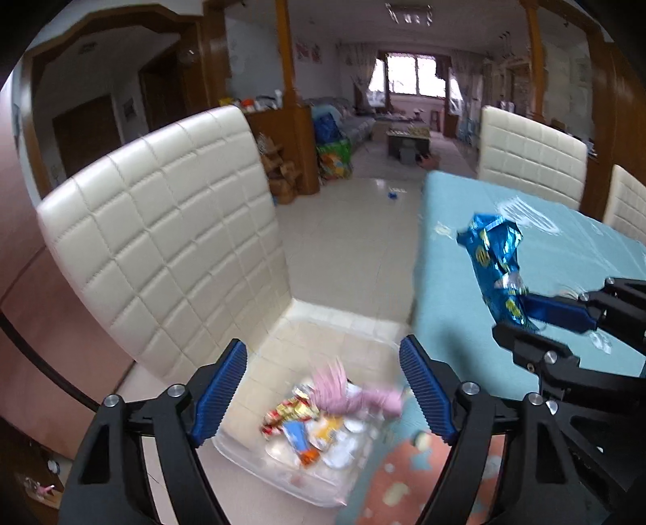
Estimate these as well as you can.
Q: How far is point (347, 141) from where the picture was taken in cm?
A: Approx. 240.0 centimetres
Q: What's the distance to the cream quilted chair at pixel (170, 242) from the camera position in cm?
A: Approx. 30.8 centimetres
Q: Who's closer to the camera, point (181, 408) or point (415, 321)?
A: Point (181, 408)
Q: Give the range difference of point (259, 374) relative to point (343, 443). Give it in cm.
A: Approx. 15.2 centimetres
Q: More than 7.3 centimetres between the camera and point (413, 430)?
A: Yes
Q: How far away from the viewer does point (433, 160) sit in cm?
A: Approx. 273.2 centimetres
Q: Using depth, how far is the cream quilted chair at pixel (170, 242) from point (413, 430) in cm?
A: Approx. 36.6 centimetres
